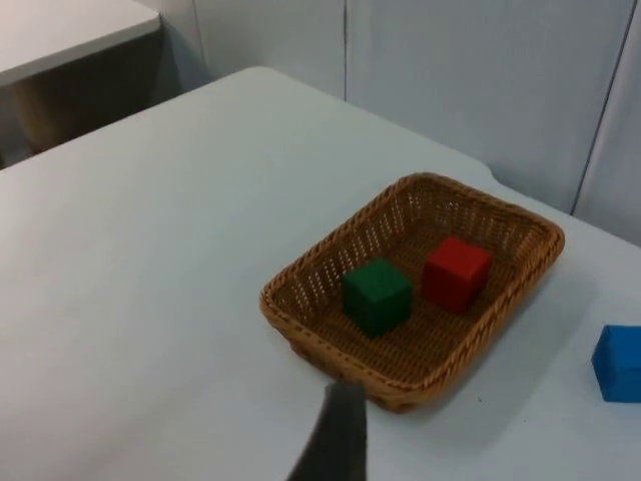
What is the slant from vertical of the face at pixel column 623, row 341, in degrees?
90°
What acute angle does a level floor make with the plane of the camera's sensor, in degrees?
50°
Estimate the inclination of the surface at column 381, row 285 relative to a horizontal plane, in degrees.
1°
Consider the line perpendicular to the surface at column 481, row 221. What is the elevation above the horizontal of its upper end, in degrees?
17°
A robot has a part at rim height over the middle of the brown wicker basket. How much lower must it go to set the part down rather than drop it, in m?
0.056m
